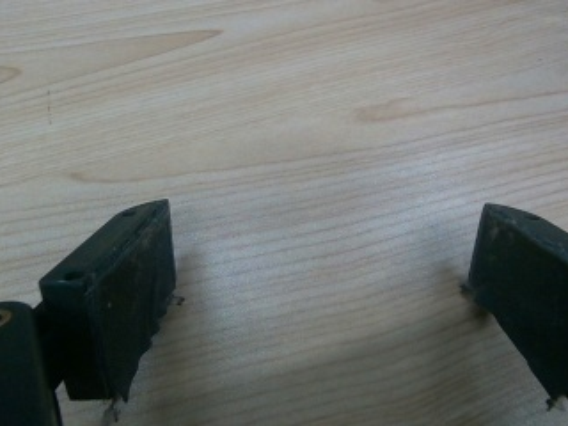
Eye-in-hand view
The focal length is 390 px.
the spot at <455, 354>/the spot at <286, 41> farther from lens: spot at <286, 41>
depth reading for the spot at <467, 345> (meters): 0.098
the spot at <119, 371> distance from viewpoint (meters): 0.066
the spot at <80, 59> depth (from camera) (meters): 0.142
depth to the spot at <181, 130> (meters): 0.128
